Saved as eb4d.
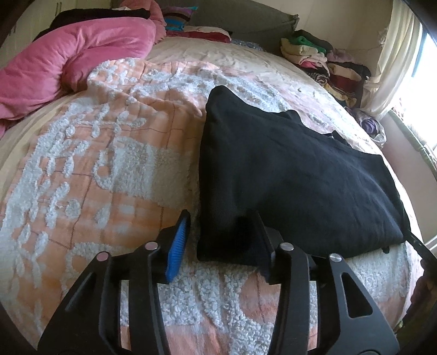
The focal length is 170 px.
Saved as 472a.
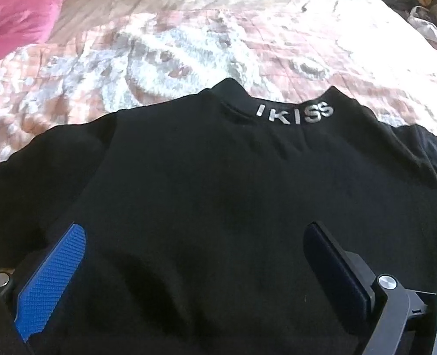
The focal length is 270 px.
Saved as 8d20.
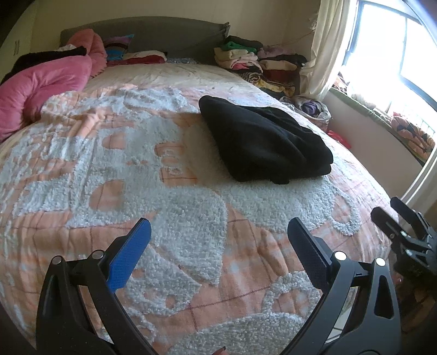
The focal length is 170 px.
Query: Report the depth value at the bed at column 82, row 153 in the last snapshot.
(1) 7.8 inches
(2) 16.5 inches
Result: (1)
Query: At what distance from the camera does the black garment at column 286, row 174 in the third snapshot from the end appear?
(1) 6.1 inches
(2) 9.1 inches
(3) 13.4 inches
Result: (1)
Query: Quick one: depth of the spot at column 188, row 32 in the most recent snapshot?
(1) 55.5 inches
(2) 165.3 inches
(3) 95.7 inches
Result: (1)
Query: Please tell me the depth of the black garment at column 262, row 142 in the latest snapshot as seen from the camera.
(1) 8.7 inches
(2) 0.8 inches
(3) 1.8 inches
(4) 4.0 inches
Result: (1)
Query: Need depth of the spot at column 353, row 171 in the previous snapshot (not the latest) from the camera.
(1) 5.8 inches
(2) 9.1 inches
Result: (2)
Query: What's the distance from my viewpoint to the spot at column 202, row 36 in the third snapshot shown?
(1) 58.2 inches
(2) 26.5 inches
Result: (1)
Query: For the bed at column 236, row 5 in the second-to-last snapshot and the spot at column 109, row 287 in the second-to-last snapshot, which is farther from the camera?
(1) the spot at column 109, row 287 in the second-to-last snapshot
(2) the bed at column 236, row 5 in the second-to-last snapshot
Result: (2)
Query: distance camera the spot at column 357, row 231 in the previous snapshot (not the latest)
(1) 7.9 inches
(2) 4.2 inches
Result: (1)
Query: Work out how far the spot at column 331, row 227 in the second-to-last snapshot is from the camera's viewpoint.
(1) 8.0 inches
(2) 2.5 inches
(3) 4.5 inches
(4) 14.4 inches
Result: (1)
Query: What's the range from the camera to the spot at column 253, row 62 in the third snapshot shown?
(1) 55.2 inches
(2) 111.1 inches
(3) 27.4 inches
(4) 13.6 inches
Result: (1)
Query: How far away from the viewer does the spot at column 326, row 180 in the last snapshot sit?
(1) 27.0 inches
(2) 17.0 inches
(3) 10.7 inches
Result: (3)
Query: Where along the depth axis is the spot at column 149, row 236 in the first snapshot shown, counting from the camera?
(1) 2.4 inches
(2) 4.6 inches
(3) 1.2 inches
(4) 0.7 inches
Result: (2)
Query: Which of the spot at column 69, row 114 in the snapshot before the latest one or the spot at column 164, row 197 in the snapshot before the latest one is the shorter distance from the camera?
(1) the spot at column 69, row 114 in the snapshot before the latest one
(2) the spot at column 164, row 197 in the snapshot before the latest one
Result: (2)
